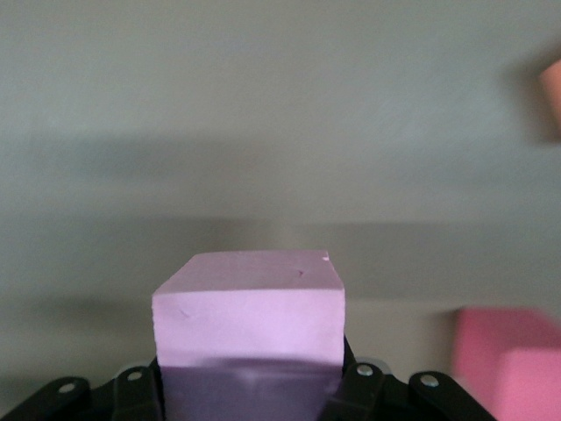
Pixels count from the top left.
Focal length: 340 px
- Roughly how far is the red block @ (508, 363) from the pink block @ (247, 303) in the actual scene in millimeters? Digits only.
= 210
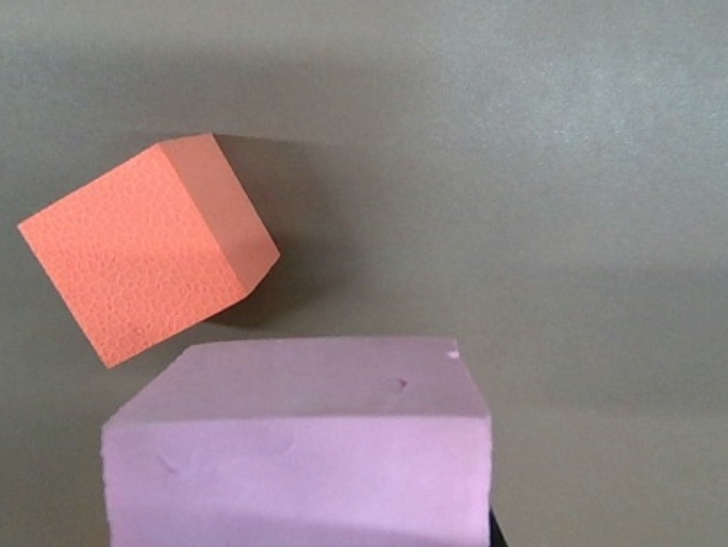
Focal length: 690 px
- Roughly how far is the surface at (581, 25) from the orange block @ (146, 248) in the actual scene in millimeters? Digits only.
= 187
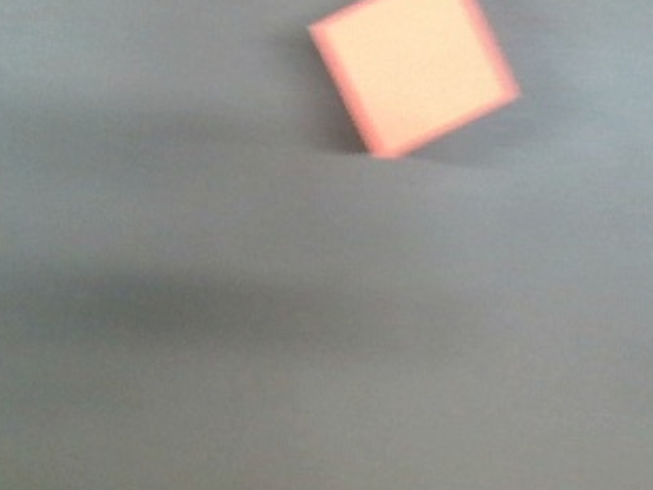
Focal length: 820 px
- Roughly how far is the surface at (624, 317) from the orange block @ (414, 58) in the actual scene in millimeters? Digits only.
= 176
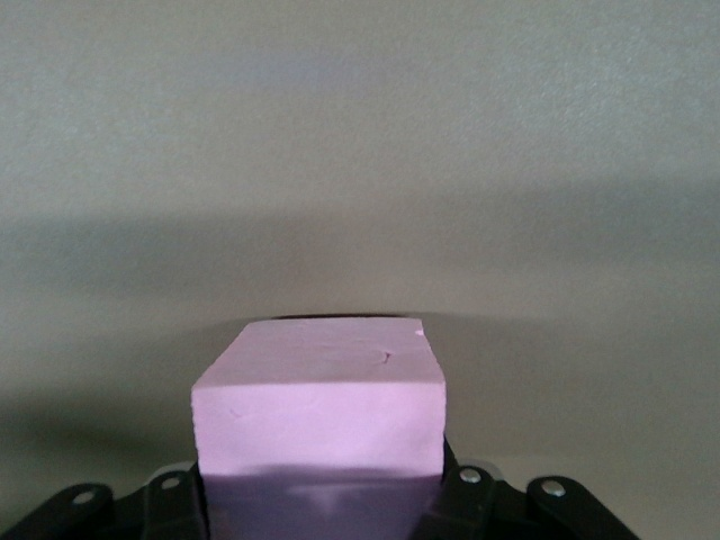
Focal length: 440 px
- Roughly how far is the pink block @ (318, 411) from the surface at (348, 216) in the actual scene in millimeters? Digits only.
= 82
